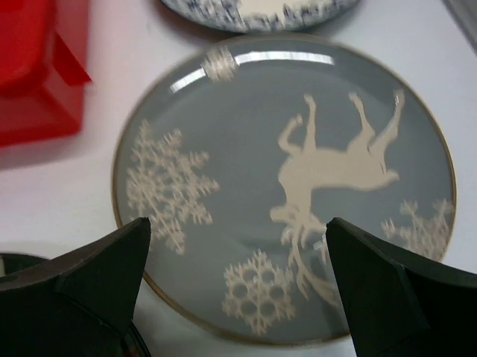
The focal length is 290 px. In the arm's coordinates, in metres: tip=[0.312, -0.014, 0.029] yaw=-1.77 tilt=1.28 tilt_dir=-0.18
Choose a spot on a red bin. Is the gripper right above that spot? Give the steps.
Red bin: at (43, 33)
Going straight down, the gripper lands at: (242, 239)
Gap right in the picture ≈ -0.106 m
Gap up in the picture ≈ 0.102 m
Picture right, in the arm's axes = (cos(yaw), sin(yaw)) = (cos(-1.77), sin(-1.77)) = (-0.198, -0.980)
Picture up, in the arm's axes = (-sin(yaw), cos(yaw)) = (0.980, -0.198)
Move = gap right × picture right + gap up × picture up = -0.106 × (-0.198, -0.980) + 0.102 × (0.980, -0.198) = (0.121, 0.084) m
New position = tip + move = (0.312, -0.014) + (0.121, 0.084) = (0.433, 0.070) m
Distance to move = √(0.121² + 0.084²) = 0.147 m
Lined up (within 0.02 m)? 0.147 ≥ 0.02, so no
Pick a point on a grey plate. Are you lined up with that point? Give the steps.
Grey plate: at (270, 137)
Going straight down, the gripper lands at: (242, 239)
Gap right in the picture ≈ 0.021 m
Gap up in the picture ≈ 0.073 m
Picture right, in the arm's axes = (cos(yaw), sin(yaw)) = (cos(-1.77), sin(-1.77)) = (-0.198, -0.980)
Picture up, in the arm's axes = (-sin(yaw), cos(yaw)) = (0.980, -0.198)
Move = gap right × picture right + gap up × picture up = 0.021 × (-0.198, -0.980) + 0.073 × (0.980, -0.198) = (0.067, -0.035) m
New position = tip + move = (0.312, -0.014) + (0.067, -0.035) = (0.379, -0.049) m
Distance to move = √(0.067² + (-0.035)²) = 0.076 m
Lined up (within 0.02 m)? 0.076 ≥ 0.02, so no
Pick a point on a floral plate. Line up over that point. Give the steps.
Floral plate: at (241, 16)
Going straight down, the gripper lands at: (242, 239)
Gap right in the picture ≈ 0.001 m
Gap up in the picture ≈ 0.194 m
Picture right, in the arm's axes = (cos(yaw), sin(yaw)) = (cos(-1.77), sin(-1.77)) = (-0.198, -0.980)
Picture up, in the arm's axes = (-sin(yaw), cos(yaw)) = (0.980, -0.198)
Move = gap right × picture right + gap up × picture up = 0.001 × (-0.198, -0.980) + 0.194 × (0.980, -0.198) = (0.190, -0.039) m
New position = tip + move = (0.312, -0.014) + (0.190, -0.039) = (0.502, -0.053) m
Distance to move = √(0.190² + (-0.039)²) = 0.194 m
Already lined up (within 0.02 m)? 0.194 ≥ 0.02, so no
